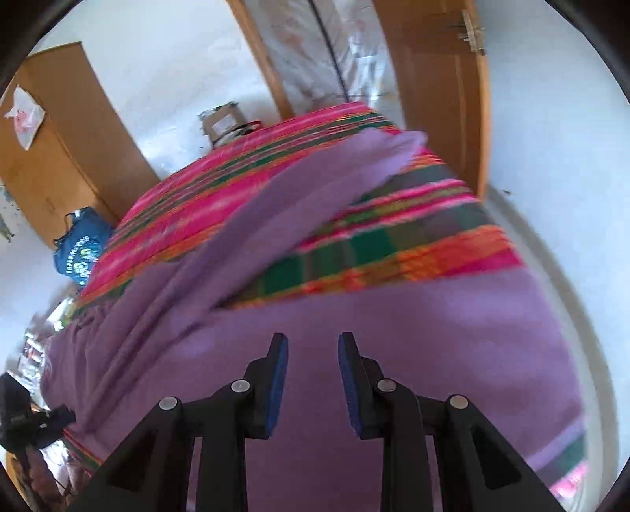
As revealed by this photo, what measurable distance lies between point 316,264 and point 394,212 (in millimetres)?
90

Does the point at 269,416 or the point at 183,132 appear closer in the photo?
the point at 269,416

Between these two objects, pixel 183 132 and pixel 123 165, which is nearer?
pixel 123 165

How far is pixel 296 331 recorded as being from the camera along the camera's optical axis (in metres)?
0.157

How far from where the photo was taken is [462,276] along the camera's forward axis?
0.152 m

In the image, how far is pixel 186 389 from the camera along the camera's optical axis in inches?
6.10

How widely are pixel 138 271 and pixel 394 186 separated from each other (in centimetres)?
39.6

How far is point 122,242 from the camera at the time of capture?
0.444 meters

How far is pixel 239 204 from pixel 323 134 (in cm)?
22.1

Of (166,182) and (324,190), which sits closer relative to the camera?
(324,190)

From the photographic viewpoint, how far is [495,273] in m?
0.139

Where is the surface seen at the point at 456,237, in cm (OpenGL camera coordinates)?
(12.1, 3.3, -17.8)

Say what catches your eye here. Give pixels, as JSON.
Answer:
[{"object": "wooden wardrobe", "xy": [59, 138]}, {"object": "blue printed bag", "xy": [83, 243]}]

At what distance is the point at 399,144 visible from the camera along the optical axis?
264mm

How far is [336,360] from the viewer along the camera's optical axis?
0.138 metres

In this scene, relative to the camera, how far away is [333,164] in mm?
269

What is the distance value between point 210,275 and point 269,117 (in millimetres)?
1374

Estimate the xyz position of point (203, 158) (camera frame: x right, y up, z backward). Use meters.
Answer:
(-0.312, 0.337, -0.584)
